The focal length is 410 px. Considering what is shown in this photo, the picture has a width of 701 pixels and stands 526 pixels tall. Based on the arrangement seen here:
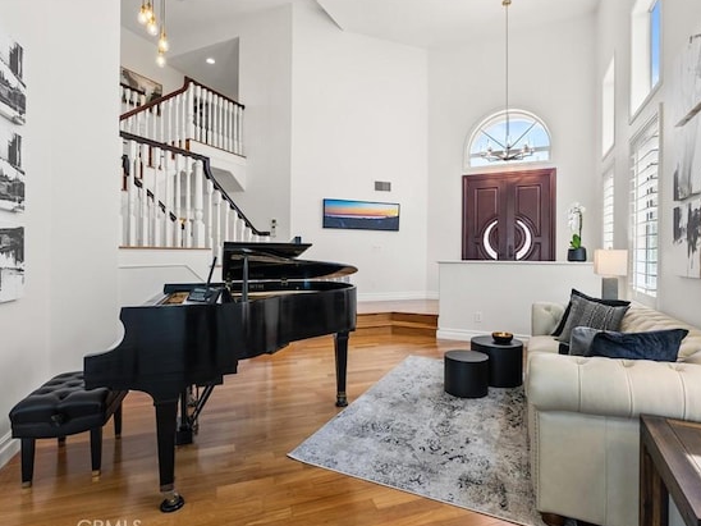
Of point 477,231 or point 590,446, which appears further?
point 477,231

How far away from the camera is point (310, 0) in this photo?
680 cm

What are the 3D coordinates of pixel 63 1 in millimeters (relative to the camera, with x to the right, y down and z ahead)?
(-2029, -1846, 2946)

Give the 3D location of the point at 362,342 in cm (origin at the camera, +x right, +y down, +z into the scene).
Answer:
(16, 105, 543)

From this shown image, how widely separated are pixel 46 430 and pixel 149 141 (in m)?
3.17

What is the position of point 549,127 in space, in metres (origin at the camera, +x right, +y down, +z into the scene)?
(3.36, -2.29, 6.85)

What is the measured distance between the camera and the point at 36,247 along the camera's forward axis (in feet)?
8.88

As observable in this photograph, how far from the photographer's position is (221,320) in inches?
79.8

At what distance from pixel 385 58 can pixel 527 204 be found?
3660 millimetres

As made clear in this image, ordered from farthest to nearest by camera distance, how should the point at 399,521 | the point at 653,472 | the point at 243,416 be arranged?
the point at 243,416 > the point at 399,521 > the point at 653,472

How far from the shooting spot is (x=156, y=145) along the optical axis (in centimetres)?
437

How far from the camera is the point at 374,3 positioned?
6281mm

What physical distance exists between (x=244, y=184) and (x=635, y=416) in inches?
261

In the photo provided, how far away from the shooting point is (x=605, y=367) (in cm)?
158

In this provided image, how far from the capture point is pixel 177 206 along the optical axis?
447cm

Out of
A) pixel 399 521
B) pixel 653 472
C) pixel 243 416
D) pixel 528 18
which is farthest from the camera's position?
pixel 528 18

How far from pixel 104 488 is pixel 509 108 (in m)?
7.49

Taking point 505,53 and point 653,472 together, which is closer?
point 653,472

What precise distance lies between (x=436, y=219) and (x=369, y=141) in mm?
1906

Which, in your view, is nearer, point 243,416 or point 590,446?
point 590,446

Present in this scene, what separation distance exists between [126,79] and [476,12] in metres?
6.10

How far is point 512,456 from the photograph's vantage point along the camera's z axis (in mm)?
2370

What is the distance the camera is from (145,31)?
7541 millimetres
